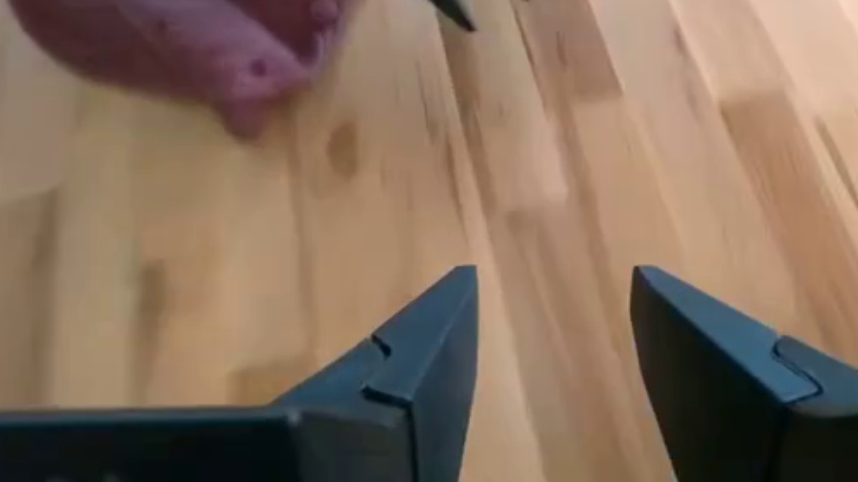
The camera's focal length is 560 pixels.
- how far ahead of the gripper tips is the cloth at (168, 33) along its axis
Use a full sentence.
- The axial distance from the jaws to the cloth at (168, 33) is 19.1 cm.
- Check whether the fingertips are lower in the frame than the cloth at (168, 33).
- Yes.
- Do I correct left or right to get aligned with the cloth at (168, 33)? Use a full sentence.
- To center on the cloth at (168, 33), the arm must translate left.
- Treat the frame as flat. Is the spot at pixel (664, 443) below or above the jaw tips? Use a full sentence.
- The spot at pixel (664, 443) appears below the jaw tips in the frame.
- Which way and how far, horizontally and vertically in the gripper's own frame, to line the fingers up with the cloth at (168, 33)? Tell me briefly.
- Move the gripper 18.2 cm left and 3.3 cm up.
